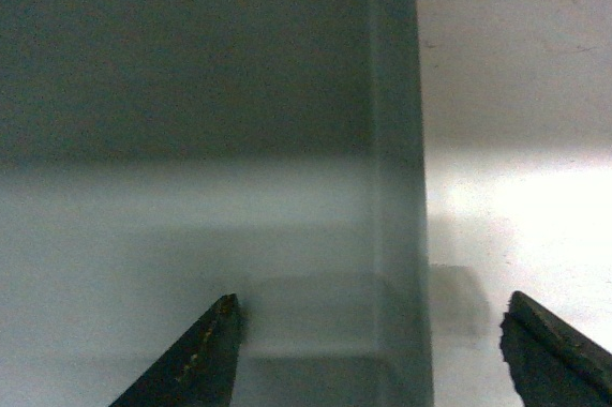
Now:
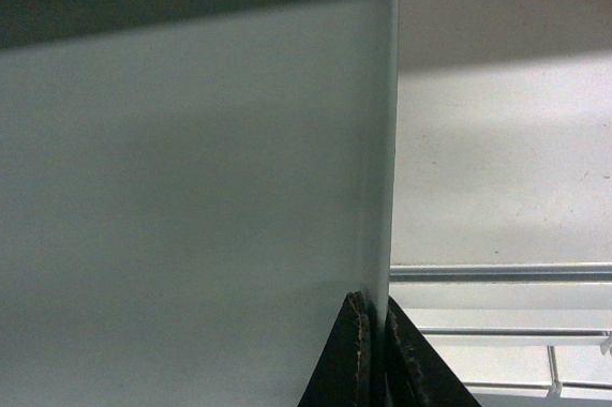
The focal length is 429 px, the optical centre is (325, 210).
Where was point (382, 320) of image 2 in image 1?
on the gripper
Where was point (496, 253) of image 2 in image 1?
out of view
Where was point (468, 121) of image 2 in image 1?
[492, 303]
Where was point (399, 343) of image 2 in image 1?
on the gripper
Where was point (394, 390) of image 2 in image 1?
on the gripper
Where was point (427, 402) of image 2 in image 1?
on the gripper
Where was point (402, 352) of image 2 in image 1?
on the gripper
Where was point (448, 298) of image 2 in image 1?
out of view
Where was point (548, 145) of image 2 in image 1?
out of view
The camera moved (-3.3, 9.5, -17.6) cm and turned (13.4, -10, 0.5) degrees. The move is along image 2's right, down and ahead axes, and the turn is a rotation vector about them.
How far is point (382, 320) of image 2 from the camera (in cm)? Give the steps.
Same point in image 1: it moves with the camera, so can't triangulate
Estimated depth ≈ 8.7 cm
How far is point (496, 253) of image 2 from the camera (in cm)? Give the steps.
Same point in image 1: out of view, so can't triangulate
Estimated depth ≈ 22.2 cm
